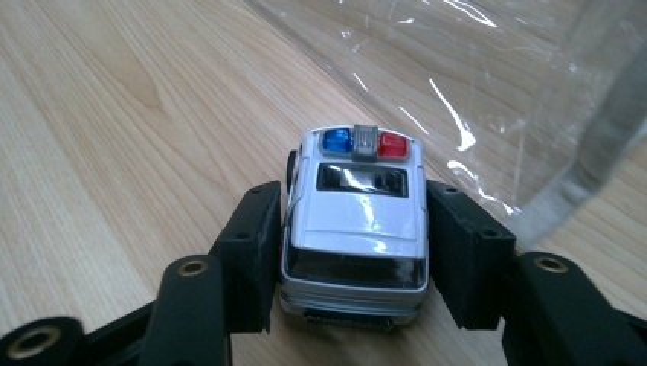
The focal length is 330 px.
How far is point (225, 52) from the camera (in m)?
0.162
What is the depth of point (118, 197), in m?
0.120
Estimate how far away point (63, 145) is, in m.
0.132
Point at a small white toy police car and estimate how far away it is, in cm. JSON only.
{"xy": [353, 246], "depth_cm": 7.0}
